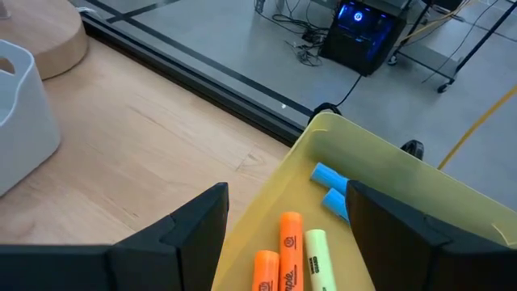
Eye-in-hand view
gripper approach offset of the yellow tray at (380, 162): 0.124 m.
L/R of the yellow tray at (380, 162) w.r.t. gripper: Right.
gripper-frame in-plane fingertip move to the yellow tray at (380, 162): Right 0.101 m and down 0.042 m.
